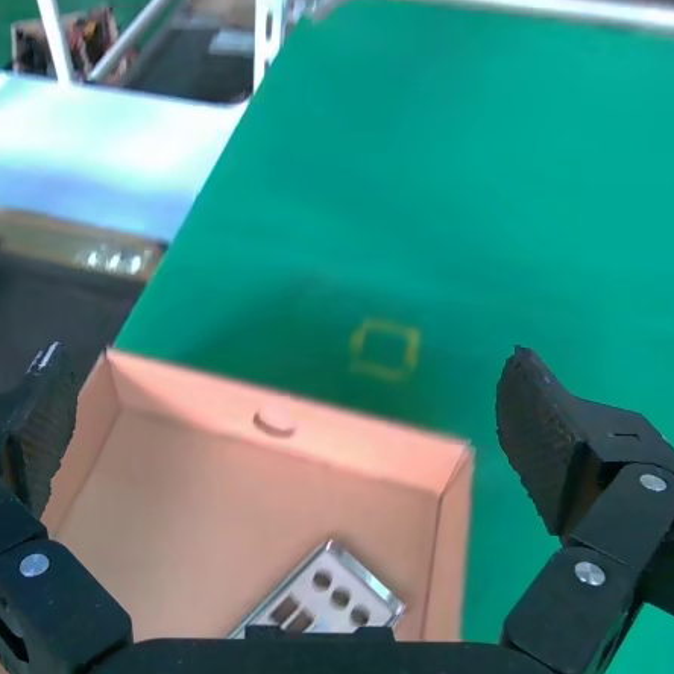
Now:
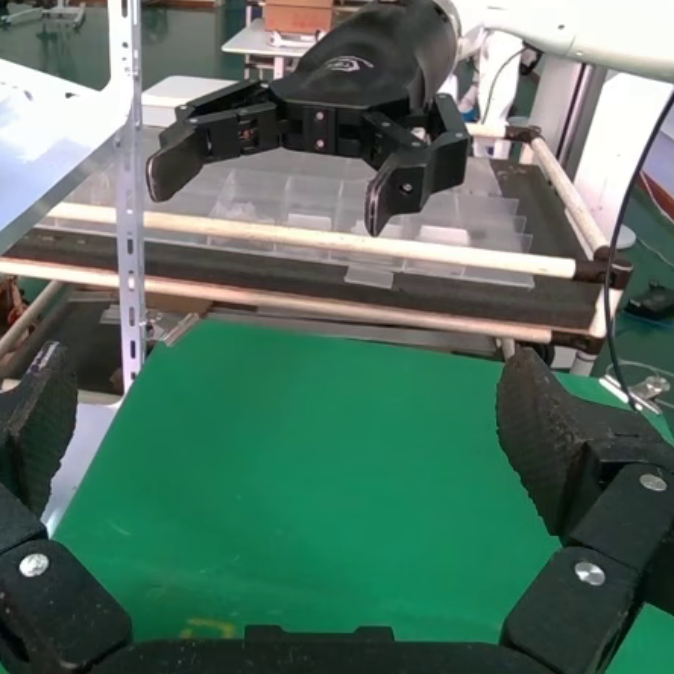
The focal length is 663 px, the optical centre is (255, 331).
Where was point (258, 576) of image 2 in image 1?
[450, 278]
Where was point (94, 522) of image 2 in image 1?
[236, 208]
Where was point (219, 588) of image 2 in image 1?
[399, 288]
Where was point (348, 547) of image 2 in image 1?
[568, 253]
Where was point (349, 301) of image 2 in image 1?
out of view
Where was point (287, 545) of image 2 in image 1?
[486, 246]
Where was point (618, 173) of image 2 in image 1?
out of view
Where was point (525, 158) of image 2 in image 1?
out of view
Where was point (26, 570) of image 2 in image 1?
on the gripper
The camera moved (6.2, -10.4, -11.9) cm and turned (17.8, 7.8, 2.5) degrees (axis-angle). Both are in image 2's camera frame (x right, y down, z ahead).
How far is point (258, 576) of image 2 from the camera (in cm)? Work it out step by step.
In image 1: (450, 278)
Lens distortion: small
With the camera's turn undone = (450, 278) rotated by (-17.8, -7.8, -2.5) degrees = (360, 479)
Parallax in x = 360 − 258 = 102 px
Pixels from centre = 360 − 255 = 105 px
Depth = (focal length × move right − pixels from centre × move ahead) ÷ parallax = (663 × 6.2 − 105 × (-11.9)) ÷ 102 = (4110.6 − (-1249.5)) ÷ 102 = 5360.1 ÷ 102 = 52.6 cm
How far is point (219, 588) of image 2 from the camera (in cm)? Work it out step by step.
In image 1: (399, 288)
Lens distortion: small
With the camera's turn undone = (399, 288) rotated by (-17.8, -7.8, -2.5) degrees = (311, 492)
Parallax in y = 492 − 588 = -96 px
Pixels from centre = 492 − 331 = 161 px
Depth = (focal length × move down − pixels from centre × move ahead) ÷ parallax = (663 × (-10.4) − 161 × (-11.9)) ÷ (-96) = (-6895.2 − (-1915.9)) ÷ (-96) = -4979.3 ÷ (-96) = 51.9 cm
